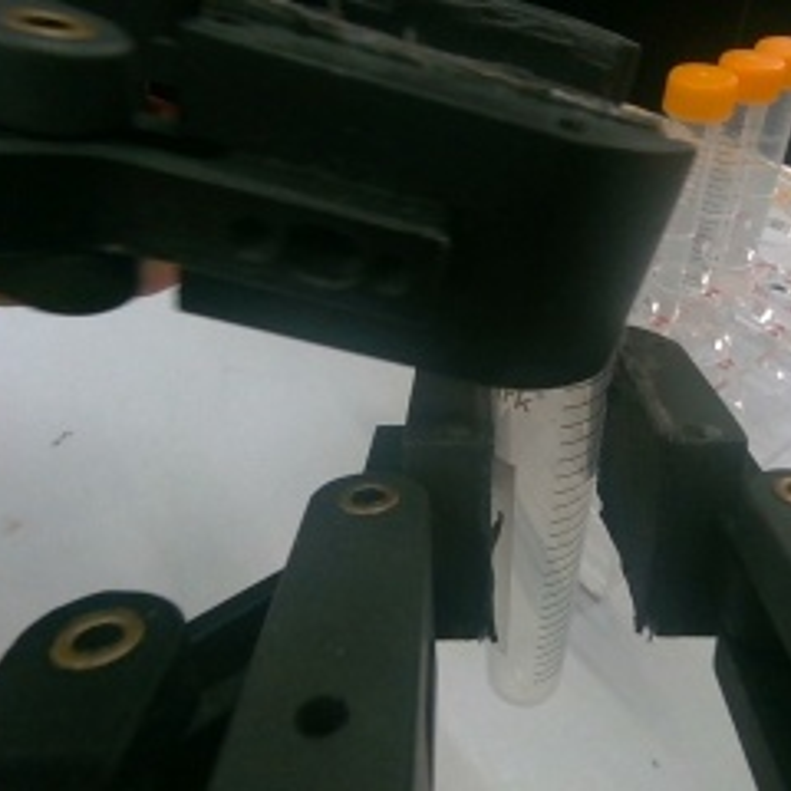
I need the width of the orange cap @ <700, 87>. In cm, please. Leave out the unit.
2.1
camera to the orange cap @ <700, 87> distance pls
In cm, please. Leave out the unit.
21.2
